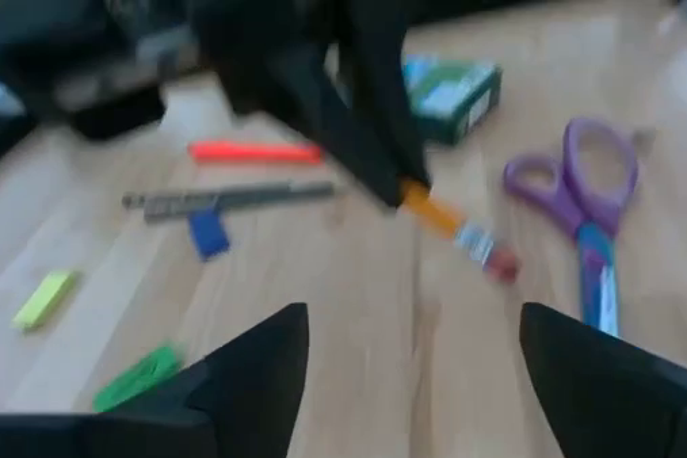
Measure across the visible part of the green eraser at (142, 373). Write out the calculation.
Actual size ≈ 4.8 cm
Endpoints: (94, 400), (177, 355)
Apparent size = √((177 − 94)² + (400 − 355)²) = 94 px
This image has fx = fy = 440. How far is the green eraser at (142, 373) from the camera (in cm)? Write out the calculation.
Depth = focal length × actual size ÷ apparent size = 440 × 4.8 ÷ 94 = 22.5 cm
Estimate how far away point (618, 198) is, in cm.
23.7
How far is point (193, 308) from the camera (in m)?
0.267
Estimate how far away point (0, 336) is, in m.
0.290
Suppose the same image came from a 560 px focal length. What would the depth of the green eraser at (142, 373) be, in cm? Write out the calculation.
Depth = focal length × actual size ÷ apparent size = 560 × 4.8 ÷ 94 = 28.6 cm
